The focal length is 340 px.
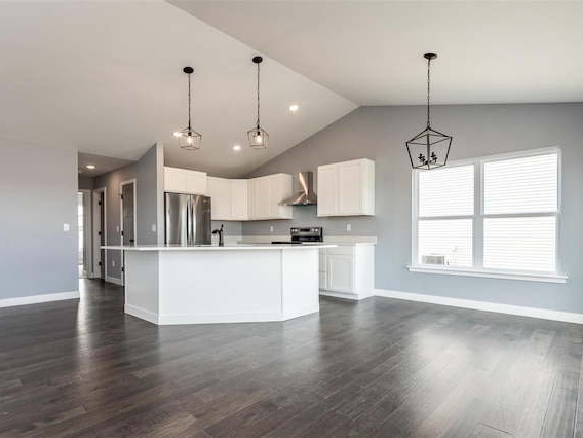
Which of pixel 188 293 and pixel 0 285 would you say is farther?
pixel 0 285

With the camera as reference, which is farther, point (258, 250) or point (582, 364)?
point (258, 250)

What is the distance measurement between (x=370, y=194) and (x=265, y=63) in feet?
8.56

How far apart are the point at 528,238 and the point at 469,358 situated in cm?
224

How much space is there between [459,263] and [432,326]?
144 centimetres

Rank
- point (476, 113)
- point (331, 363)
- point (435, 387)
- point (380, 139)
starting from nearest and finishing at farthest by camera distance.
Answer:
point (435, 387), point (331, 363), point (476, 113), point (380, 139)

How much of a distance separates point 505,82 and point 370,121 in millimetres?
2376

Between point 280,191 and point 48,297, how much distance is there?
426 cm

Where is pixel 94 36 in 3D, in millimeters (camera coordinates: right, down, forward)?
(-1955, -1816, 3431)

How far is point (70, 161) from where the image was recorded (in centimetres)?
572

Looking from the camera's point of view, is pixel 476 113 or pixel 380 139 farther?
pixel 380 139

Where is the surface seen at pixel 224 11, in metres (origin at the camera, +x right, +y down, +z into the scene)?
(-0.63, -1.96, 3.23)

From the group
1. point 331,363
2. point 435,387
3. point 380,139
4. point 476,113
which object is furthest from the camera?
point 380,139

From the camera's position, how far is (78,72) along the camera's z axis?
3920 mm

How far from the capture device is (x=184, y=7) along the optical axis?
325 centimetres

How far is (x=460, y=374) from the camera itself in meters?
2.53

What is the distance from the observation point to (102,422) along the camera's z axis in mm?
1977

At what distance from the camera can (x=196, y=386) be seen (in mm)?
2399

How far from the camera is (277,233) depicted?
7.26 metres

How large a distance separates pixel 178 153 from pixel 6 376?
458cm

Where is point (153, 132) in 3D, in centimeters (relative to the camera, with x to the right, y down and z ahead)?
(-226, -142, 561)

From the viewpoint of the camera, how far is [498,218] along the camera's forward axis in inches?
176

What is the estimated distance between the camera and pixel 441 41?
2.98 metres
